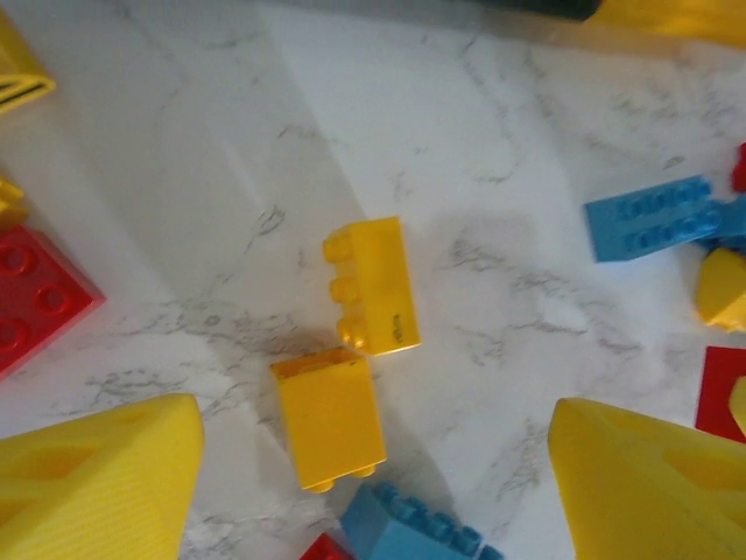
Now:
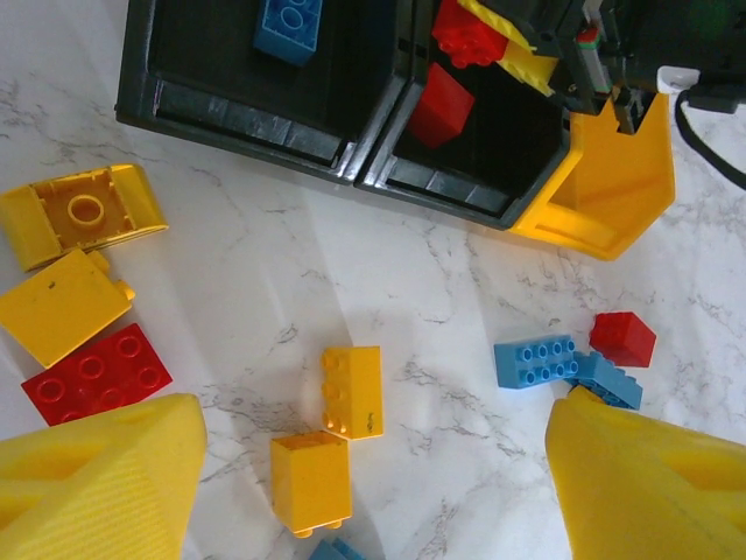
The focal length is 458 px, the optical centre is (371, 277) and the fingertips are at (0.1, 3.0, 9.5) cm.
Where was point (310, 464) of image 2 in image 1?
[313, 397]
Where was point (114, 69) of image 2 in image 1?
out of view
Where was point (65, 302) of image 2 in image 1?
out of view
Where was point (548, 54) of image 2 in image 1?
out of view
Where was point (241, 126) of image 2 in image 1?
out of view
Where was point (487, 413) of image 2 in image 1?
[582, 300]
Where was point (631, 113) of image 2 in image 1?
out of view
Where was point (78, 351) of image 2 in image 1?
out of view
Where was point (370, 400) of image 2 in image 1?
[392, 298]
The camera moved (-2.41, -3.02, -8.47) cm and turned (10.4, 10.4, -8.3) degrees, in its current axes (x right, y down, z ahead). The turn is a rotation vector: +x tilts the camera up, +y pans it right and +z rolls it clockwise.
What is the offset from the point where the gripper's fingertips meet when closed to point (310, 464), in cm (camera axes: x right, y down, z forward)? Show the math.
Same point in image 1: (313, 397)
Lens distortion: small
Without the rotation = (313, 397) rotated by (-10.4, -10.4, 8.3) degrees = (193, 482)
Parallax in x = 193 - 310 = -117 px
Pixels from centre = 193 - 371 = -178 px
Depth = (focal length × move right - pixels from centre × move ahead) / parallax = (458 × (-2.41) - (-178) × (-8.47)) / (-117) = (-1103.78 - 1507.66) / (-117) = -2611.44 / (-117) = 22.3 cm
Right of the camera = (x - centre x) × depth / focal length = (310 - 371) × 22.3 / 458 = -3.0 cm
Down from the camera = (y - centre y) × depth / focal length = (464 - 277) × 22.3 / 458 = 9.1 cm
Offset = (right, down, depth) - fingertips = (-3.0, 9.1, 22.3) - (0.1, 3.0, 9.5) = (-3.1, 6.1, 12.8) cm
Between the fingers? no
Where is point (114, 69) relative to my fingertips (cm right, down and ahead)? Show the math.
Same point in image 1: out of view, so can't triangulate
Depth by eye ≈ 22.9 cm
Right of the camera ≈ -13.0 cm
Down from the camera ≈ -10.6 cm
Offset = (right, down, depth) - fingertips = (-13.0, -10.6, 22.9) - (0.1, 3.0, 9.5) = (-13.1, -13.6, 13.4) cm
Between the fingers? no
